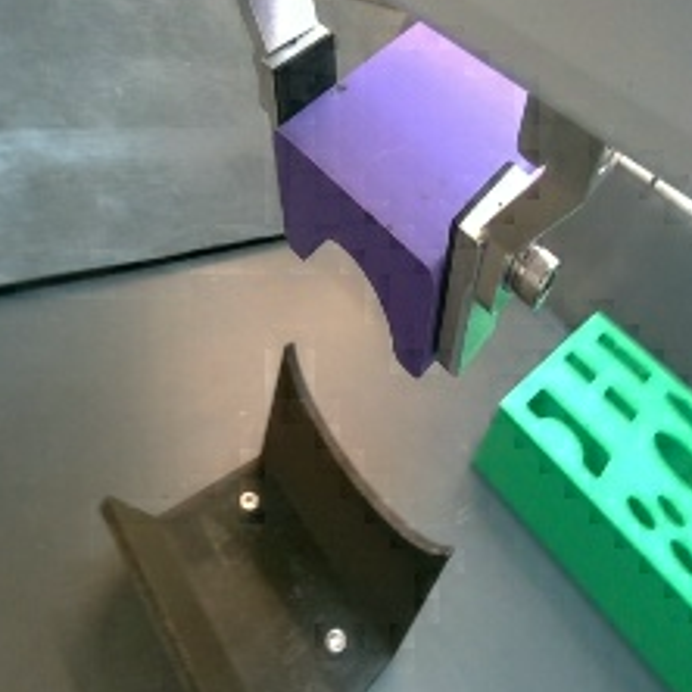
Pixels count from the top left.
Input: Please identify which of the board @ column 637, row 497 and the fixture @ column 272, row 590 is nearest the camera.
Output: fixture
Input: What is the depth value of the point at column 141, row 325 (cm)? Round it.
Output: 35
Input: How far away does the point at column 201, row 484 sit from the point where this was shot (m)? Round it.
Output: 0.29
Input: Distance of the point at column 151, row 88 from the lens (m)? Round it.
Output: 0.41
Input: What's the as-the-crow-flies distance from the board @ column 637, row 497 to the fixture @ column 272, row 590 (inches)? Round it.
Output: 10
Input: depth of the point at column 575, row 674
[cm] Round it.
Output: 29
